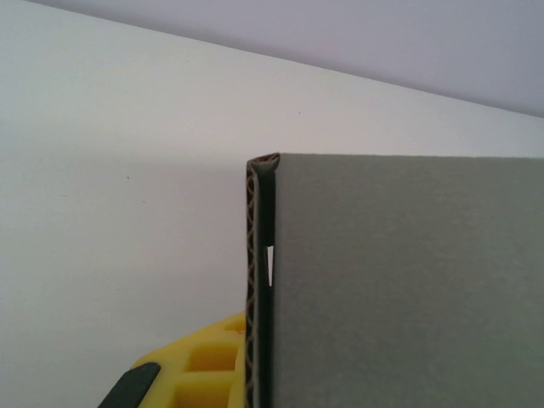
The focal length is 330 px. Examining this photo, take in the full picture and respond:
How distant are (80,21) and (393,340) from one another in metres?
0.44

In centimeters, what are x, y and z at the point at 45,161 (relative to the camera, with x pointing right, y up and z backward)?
(-16.3, 3.1, -24.1)

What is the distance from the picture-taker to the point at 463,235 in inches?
2.61

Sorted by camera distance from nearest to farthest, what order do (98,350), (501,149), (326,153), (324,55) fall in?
(98,350), (326,153), (324,55), (501,149)

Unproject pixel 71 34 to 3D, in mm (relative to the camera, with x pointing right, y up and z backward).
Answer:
(-205, 176, -343)

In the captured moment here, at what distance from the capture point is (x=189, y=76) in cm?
35.8

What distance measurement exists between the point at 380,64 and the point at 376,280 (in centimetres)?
45.7

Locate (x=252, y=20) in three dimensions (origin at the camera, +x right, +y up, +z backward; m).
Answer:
(-0.020, 0.210, -0.380)

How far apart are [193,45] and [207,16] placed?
41 millimetres

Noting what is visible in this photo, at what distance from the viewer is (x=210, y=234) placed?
9.66 inches

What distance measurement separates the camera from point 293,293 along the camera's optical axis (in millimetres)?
61

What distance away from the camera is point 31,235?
20.6 centimetres

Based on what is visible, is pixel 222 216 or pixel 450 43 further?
pixel 450 43

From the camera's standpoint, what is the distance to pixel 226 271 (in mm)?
231

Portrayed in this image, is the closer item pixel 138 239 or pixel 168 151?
pixel 138 239

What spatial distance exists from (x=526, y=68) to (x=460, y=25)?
0.15 metres

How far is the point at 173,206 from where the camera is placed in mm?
251

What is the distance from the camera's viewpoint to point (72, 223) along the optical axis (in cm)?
21.9

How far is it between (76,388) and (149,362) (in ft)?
0.45

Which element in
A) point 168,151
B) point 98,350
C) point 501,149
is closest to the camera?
point 98,350

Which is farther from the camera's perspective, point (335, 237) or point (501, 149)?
point (501, 149)

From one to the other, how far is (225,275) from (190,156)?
114mm

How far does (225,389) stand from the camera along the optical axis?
0.06 metres
